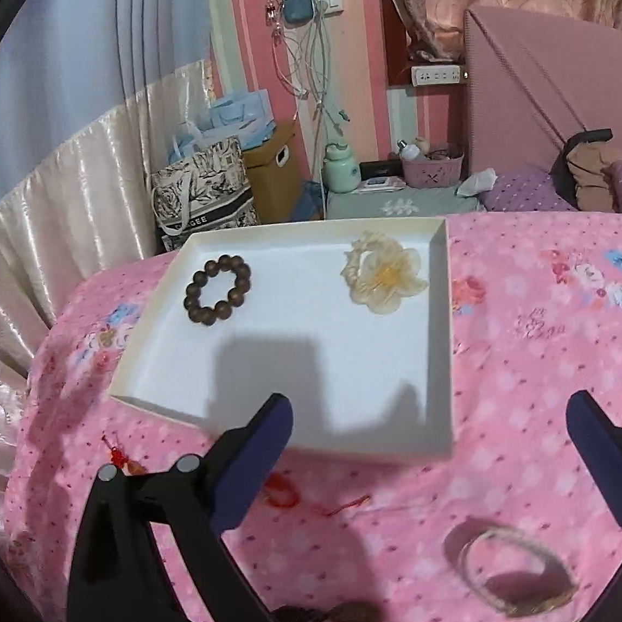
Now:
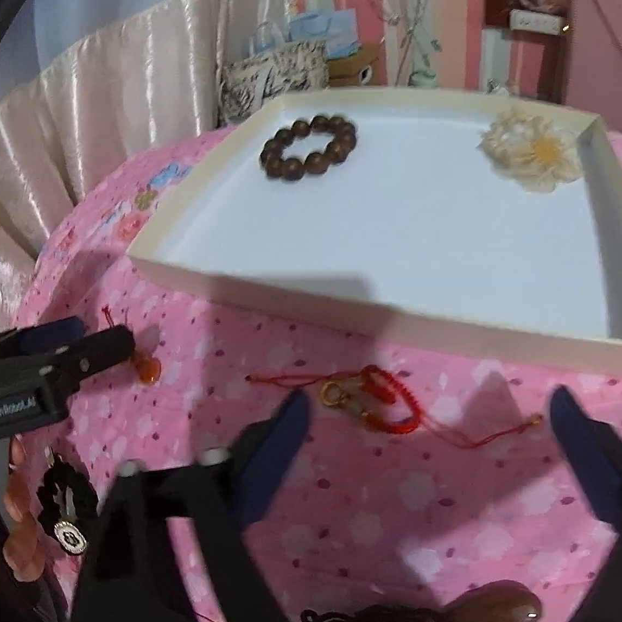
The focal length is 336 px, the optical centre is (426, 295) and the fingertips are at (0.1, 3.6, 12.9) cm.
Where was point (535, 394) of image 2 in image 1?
[367, 481]
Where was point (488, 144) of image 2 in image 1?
[347, 271]
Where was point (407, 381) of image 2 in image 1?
[289, 476]
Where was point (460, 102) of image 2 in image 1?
[326, 230]
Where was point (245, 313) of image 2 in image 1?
[194, 435]
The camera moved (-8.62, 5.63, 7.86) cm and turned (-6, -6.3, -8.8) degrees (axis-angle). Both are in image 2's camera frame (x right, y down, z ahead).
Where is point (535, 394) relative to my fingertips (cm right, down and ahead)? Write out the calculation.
Match in image 1: (367, 481)
Lens distortion: too large to triangulate
Depth by eye ≈ 14.4 cm
Right of the camera ≈ 5.0 cm
Down from the camera ≈ 4.6 cm
Offset = (right, down, depth) − fingertips = (5.0, 4.6, 14.4) − (0.1, 3.6, 12.9) = (4.9, 1.0, 1.5) cm
Is that point where the fingertips would close? maybe
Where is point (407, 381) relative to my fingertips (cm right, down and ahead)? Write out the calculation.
Match in image 1: (289, 476)
Lens distortion: too large to triangulate
Depth by eye ≈ 15.0 cm
Right of the camera = (x − centre x) × depth ÷ focal length = (407 − 426) × 15.0 ÷ 336 = -0.8 cm
Down from the camera = (y − centre y) × depth ÷ focal length = (381 − 295) × 15.0 ÷ 336 = 3.8 cm
Offset = (right, down, depth) − fingertips = (-0.8, 3.8, 15.0) − (0.1, 3.6, 12.9) = (-0.9, 0.2, 2.1) cm
Is that point where the fingertips would close? no
